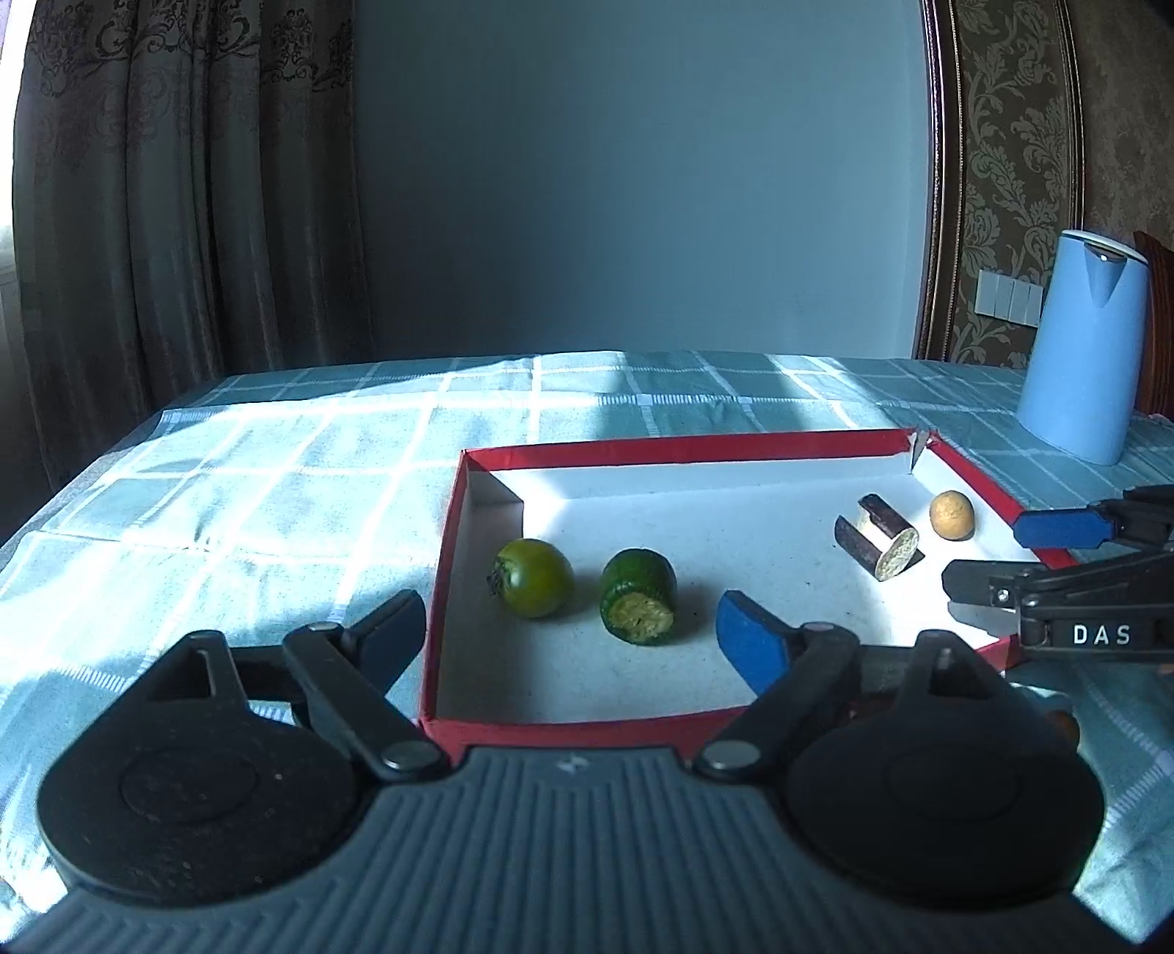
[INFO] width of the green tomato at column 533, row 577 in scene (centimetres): 3.6
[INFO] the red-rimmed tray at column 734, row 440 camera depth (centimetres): 32.8
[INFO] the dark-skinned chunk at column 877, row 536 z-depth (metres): 0.245
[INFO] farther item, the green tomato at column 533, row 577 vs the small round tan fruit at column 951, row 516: small round tan fruit
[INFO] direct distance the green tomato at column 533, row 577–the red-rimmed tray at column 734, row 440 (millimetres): 168
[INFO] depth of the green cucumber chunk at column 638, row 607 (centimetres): 21.4
